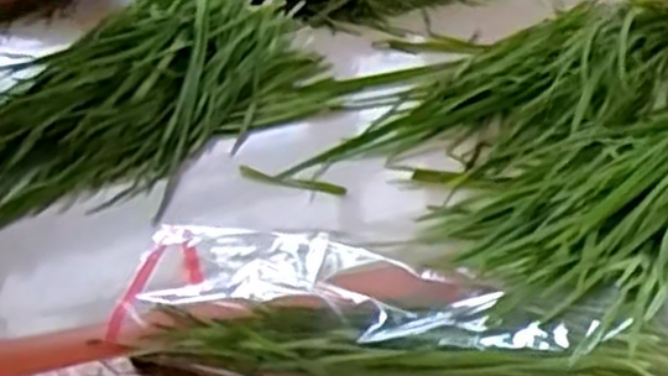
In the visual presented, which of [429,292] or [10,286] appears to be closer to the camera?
[429,292]

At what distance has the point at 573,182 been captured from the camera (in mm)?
698

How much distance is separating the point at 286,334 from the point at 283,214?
0.154m

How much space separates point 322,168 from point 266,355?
237 millimetres

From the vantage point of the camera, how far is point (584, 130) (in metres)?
0.756

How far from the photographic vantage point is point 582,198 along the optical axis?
662 millimetres

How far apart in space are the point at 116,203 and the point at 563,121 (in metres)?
0.380

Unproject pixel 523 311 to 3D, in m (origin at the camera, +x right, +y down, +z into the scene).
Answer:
(0.119, 0.077, 0.573)

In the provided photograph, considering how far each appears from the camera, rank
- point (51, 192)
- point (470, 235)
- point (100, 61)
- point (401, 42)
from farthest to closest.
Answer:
point (401, 42), point (100, 61), point (51, 192), point (470, 235)

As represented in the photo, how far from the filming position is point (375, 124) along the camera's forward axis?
0.846 m

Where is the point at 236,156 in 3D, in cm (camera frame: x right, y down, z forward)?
(-8.4, -2.7, 81.0)

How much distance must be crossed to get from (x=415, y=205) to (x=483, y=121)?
0.136 metres

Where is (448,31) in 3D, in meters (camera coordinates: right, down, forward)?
(0.124, -0.169, 1.007)

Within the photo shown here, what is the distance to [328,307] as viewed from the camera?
606 millimetres

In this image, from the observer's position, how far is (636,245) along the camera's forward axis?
60.9 cm

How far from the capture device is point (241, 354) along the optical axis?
0.602 metres

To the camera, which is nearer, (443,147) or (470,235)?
(470,235)

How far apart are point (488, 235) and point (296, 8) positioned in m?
0.384

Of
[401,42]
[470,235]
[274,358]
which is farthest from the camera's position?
[401,42]

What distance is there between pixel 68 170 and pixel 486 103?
370 mm

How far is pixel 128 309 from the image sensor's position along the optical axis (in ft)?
2.108

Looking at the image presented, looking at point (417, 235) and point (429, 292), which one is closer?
point (429, 292)

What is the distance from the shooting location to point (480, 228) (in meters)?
0.698
